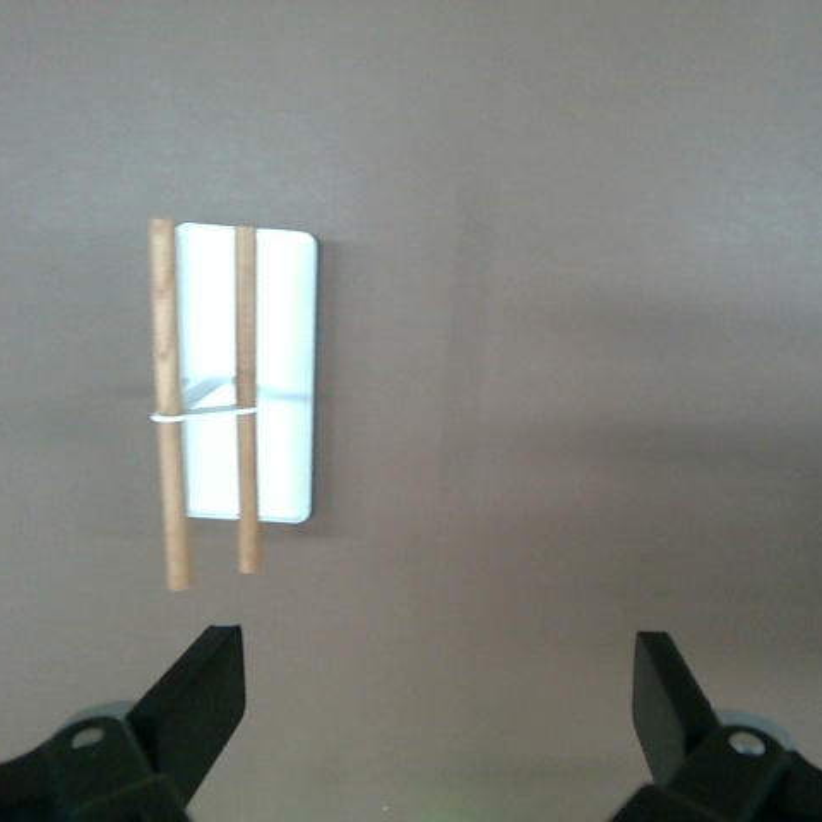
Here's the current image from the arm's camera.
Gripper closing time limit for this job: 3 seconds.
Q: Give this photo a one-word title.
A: Rack
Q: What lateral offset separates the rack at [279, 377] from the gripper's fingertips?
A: left: 6.0 inches
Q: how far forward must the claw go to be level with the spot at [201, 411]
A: 10.4 inches
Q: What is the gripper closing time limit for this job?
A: The gripper closing time limit is 3 seconds.
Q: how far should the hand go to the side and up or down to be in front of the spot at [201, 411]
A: left: 6.7 inches, then up: 1.7 inches
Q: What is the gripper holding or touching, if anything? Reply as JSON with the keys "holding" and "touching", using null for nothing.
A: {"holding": null, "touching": null}
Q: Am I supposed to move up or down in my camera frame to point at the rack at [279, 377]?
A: up
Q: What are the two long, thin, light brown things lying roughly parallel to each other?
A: Wooden rods
